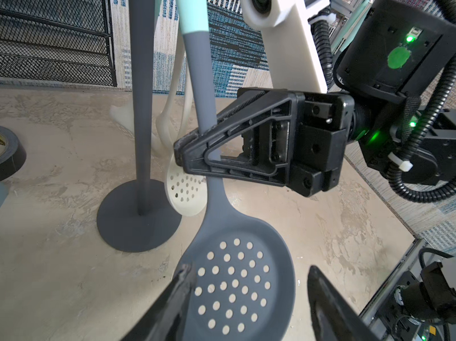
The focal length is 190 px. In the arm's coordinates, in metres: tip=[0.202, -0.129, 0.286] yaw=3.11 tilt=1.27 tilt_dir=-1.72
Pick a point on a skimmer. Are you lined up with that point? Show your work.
Skimmer: at (243, 227)
Going straight down, the gripper lands at: (181, 334)
Gap right in the picture: about 0.006 m
Gap up in the picture: about 0.039 m
Picture right, in the arm's axes = (cos(yaw), sin(yaw)) = (cos(3.11), sin(3.11)) = (-1.000, 0.032)
Picture up, in the arm's axes = (-sin(yaw), cos(yaw)) = (-0.032, -1.000)
Move = gap right * picture right + gap up * picture up = 0.006 * (-1.000, 0.032) + 0.039 * (-0.032, -1.000) = (-0.007, -0.039) m
Target = tip + move = (0.202, -0.129) + (-0.007, -0.039) = (0.195, -0.168) m
Distance to move = sqrt((-0.007)^2 + (-0.039)^2) = 0.040 m
Lined up (within 0.02 m)? 0.040 >= 0.02, so no
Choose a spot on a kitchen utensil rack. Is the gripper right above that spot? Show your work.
Kitchen utensil rack: at (141, 117)
Going straight down, the gripper lands at: (181, 334)
Gap right in the picture: about -0.104 m
Gap up in the picture: about 0.145 m
Picture right, in the arm's axes = (cos(yaw), sin(yaw)) = (cos(3.11), sin(3.11)) = (-1.000, 0.032)
Picture up, in the arm's axes = (-sin(yaw), cos(yaw)) = (-0.032, -1.000)
Move = gap right * picture right + gap up * picture up = -0.104 * (-1.000, 0.032) + 0.145 * (-0.032, -1.000) = (0.099, -0.148) m
Target = tip + move = (0.202, -0.129) + (0.099, -0.148) = (0.301, -0.277) m
Distance to move = sqrt(0.099^2 + (-0.148)^2) = 0.178 m
Lined up (within 0.02 m)? 0.178 >= 0.02, so no
